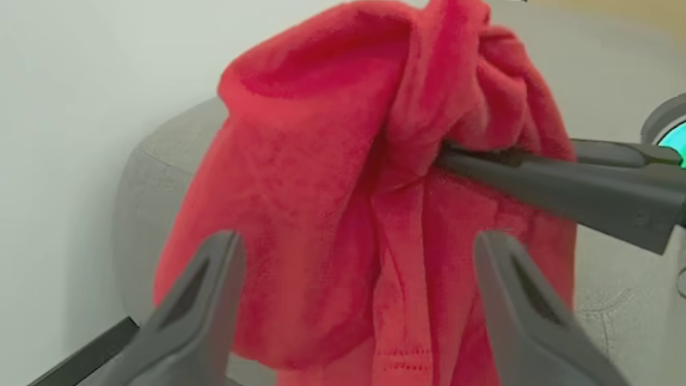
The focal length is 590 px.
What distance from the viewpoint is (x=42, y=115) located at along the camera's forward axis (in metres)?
0.579

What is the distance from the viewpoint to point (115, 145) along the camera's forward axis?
66.4 cm

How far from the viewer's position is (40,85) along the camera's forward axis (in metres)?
0.566

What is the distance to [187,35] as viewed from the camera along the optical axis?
27.24 inches

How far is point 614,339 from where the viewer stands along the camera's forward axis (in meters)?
0.424

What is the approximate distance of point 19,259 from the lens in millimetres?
620

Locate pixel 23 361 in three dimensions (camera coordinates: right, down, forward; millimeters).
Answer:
(-356, 187, 671)

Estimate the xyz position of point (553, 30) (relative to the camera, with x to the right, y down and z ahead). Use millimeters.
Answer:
(385, -297, 1037)

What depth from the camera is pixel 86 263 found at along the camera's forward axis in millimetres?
694

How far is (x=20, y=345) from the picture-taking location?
26.02 inches

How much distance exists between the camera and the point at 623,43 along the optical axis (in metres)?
0.995

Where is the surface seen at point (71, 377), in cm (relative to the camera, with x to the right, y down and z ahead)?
(-33.3, 22.5, 74.0)
